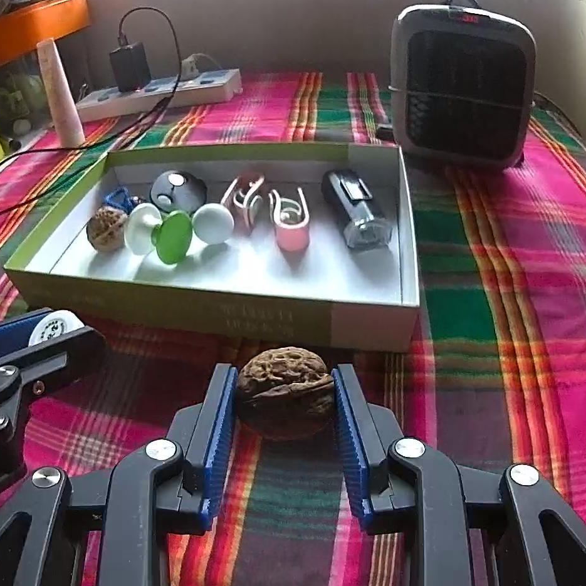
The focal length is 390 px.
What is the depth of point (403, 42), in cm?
24.1
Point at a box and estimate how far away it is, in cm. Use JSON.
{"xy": [187, 292], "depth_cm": 17.5}
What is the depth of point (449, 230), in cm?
23.9
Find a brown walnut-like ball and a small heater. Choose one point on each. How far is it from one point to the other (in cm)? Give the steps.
Brown walnut-like ball: pixel (284, 397), depth ≈ 10.3 cm
Small heater: pixel (462, 66), depth ≈ 23.1 cm
Gap in the image plane ≈ 23.3 cm
Depth gap = 23.1 − 10.3 = 12.8 cm
Total distance = √(gap in the image plane² + depth gap²) = √(23.3² + 12.8²) = 26.6 cm
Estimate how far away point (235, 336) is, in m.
0.19
